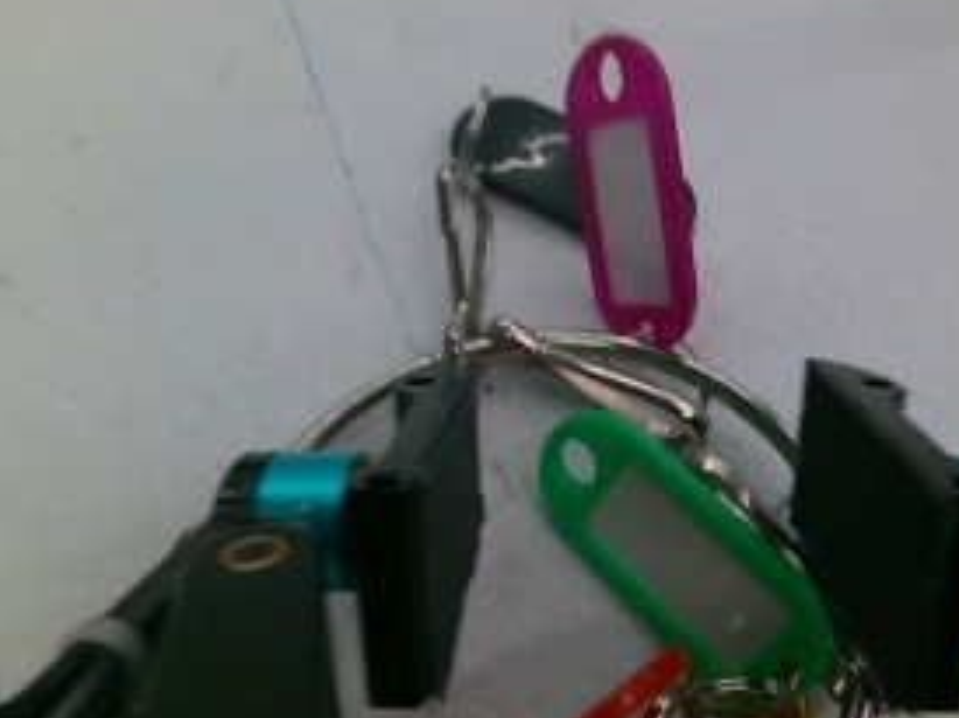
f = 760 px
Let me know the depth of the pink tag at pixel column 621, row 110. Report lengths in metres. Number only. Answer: 0.113
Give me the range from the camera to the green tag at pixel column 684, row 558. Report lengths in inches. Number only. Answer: 4.0
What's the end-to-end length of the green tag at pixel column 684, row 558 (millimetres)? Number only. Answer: 47
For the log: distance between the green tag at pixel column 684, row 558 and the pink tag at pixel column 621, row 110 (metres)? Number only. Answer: 0.065
